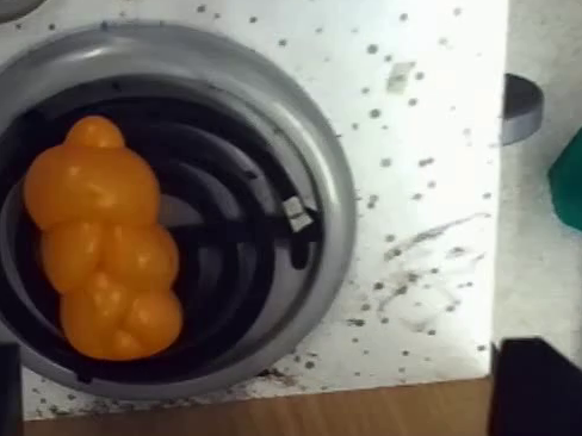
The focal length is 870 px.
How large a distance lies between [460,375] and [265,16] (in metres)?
0.149

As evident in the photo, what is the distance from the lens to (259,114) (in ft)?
0.858

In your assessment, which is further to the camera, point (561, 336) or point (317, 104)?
point (561, 336)

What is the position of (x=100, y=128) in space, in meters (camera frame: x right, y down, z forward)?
(-0.052, -0.025, 0.236)

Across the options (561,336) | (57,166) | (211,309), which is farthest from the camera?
(561,336)

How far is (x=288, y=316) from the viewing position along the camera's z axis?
291mm

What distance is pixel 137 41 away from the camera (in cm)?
25.0

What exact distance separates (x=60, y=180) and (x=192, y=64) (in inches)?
2.03

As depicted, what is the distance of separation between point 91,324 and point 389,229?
0.103 metres

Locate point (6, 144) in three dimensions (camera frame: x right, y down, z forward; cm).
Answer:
(-8.3, -2.2, 25.0)

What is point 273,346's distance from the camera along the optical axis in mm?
296

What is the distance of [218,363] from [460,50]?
12.3 centimetres

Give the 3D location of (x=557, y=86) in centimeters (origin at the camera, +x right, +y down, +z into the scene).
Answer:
(24.9, -12.5, 92.5)

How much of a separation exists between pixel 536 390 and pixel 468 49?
0.451 feet

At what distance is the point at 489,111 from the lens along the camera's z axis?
0.280 meters

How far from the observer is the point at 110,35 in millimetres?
249

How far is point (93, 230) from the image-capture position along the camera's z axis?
238 mm

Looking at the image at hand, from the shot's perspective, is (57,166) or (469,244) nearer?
(57,166)

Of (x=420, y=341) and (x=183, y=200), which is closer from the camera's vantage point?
(x=183, y=200)

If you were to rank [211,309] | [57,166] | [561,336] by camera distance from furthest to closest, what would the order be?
[561,336] → [211,309] → [57,166]

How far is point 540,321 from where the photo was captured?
105.9cm

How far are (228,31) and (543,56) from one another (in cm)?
70.4

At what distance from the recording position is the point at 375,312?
309 millimetres
